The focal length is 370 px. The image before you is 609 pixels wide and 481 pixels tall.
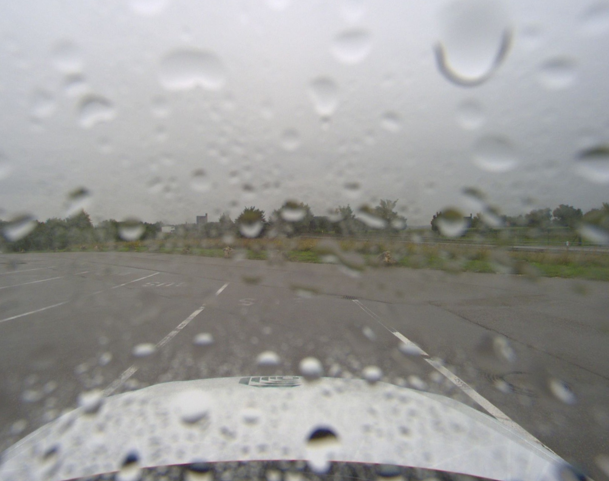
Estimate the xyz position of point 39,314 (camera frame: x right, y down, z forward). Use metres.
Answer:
(-5.49, 1.51, 7.03)

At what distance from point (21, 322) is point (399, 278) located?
10.4m

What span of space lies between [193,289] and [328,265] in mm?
7702

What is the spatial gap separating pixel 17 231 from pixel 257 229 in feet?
148

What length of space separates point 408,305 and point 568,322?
2.79 metres

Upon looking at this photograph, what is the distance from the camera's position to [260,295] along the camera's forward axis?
987 centimetres

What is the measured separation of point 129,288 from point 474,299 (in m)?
9.63

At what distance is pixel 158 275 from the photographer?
14.6 m

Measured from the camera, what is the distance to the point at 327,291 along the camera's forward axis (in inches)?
406

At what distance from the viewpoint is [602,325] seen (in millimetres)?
6327

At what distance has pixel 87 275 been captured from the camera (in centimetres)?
1460

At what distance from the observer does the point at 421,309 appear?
25.7 ft

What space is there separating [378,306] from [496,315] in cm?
221

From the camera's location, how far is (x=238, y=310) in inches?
304

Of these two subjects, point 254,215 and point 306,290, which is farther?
point 254,215

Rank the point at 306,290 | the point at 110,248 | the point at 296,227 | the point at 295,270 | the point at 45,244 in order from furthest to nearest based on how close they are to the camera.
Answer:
the point at 45,244 > the point at 296,227 > the point at 110,248 > the point at 295,270 > the point at 306,290

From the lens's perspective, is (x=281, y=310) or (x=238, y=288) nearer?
(x=281, y=310)

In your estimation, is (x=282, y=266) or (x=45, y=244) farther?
(x=45, y=244)

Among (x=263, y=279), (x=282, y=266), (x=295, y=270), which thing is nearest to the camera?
(x=263, y=279)

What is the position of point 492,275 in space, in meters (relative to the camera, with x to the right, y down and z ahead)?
(6.05, 1.12, 12.79)

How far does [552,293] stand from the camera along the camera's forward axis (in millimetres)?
9185

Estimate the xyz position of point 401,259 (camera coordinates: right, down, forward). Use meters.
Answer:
(4.31, 0.85, 17.34)

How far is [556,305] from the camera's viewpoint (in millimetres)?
7908
